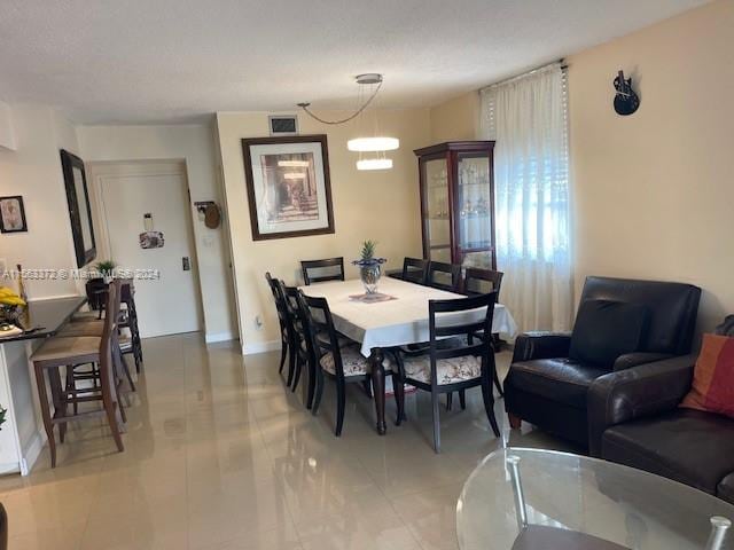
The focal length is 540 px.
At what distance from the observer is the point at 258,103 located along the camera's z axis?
498cm

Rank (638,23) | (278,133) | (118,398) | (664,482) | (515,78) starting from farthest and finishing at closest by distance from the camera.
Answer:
(278,133)
(515,78)
(118,398)
(638,23)
(664,482)

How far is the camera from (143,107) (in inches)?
187

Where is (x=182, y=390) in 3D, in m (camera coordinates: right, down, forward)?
(-1.59, 1.00, 4.66)

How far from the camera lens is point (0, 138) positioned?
396cm

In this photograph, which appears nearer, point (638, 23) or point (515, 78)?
point (638, 23)

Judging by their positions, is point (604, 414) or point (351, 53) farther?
point (351, 53)

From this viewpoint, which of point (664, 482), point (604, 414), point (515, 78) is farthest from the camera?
point (515, 78)

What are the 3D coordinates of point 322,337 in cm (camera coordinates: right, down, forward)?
(-32, 46, 394)

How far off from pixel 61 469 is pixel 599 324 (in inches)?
134

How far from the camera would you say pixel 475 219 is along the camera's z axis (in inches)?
203

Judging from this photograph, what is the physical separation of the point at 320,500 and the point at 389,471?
1.43ft

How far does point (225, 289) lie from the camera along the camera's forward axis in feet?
20.8

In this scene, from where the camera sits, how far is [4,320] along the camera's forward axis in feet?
10.9

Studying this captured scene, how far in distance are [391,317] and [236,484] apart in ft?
4.38

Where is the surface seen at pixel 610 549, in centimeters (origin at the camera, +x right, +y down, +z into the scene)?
(81, 91, 178)

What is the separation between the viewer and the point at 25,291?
4.36 m

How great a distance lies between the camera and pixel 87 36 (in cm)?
275

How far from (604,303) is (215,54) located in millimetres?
2822

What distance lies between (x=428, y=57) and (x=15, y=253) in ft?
11.9

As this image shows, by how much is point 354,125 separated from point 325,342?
9.79 feet

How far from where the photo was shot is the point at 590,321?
3.32 meters

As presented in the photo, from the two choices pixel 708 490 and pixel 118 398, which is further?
pixel 118 398
